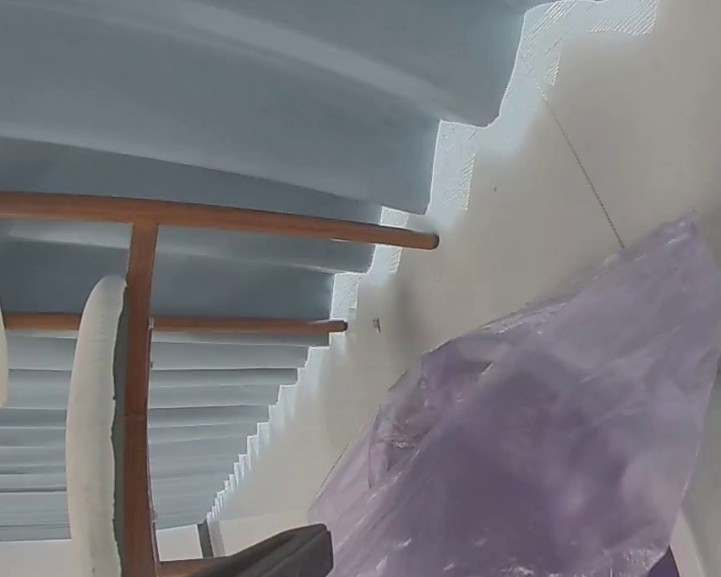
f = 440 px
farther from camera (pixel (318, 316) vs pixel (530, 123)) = pixel (318, 316)
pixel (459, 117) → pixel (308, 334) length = 54.9 cm
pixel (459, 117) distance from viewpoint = 53.3 cm
